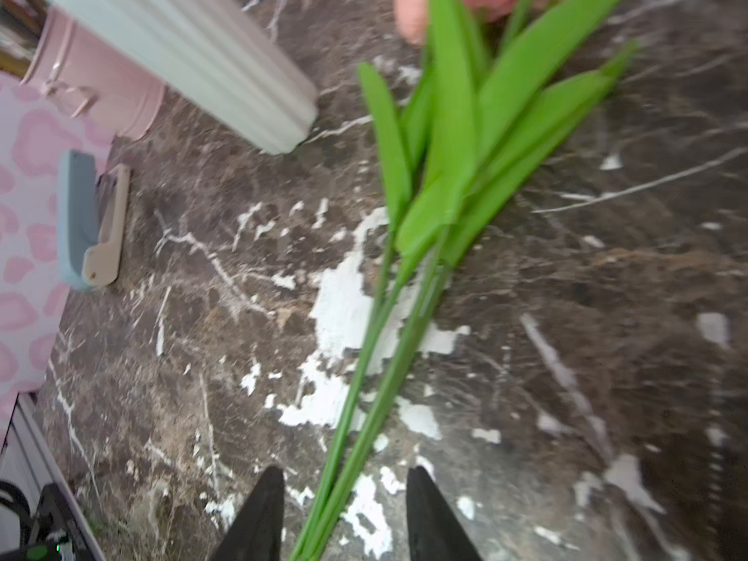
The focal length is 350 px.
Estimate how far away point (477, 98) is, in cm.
13.7
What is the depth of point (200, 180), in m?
0.336
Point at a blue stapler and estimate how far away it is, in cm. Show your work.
Location: (89, 229)
Edge pixels: (90, 288), (94, 158)
Apparent size = √((94 - 90)² + (288 - 158)²) = 130 px
True size ≈ 14.5 cm
Distance = focal length · true size / apparent size = 350 · 14.5 / 130 = 39.0 cm
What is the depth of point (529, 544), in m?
0.136
